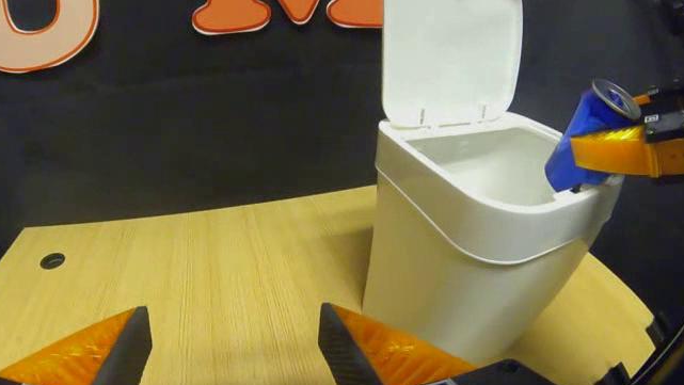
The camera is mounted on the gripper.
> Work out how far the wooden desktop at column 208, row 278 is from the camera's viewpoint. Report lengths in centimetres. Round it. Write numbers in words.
Fifty-three centimetres
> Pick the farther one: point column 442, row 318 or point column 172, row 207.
Point column 172, row 207
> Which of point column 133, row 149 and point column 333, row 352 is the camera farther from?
Point column 133, row 149
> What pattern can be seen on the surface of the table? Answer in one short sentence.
The table has a light wood grain pattern.
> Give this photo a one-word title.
Disposal
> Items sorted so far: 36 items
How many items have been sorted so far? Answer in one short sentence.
So far, 36 items have been sorted.
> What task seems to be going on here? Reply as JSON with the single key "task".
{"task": "putting a can into a bin"}
